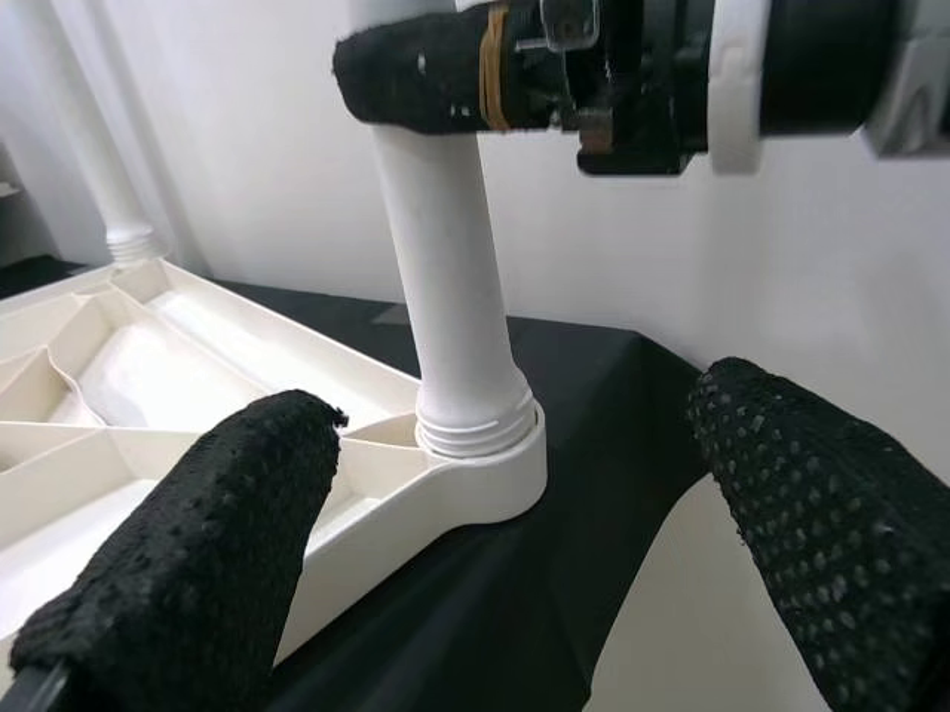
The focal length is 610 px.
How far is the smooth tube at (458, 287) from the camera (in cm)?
25.0
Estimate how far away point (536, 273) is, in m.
0.466
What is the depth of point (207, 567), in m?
0.060
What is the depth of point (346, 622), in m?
0.223
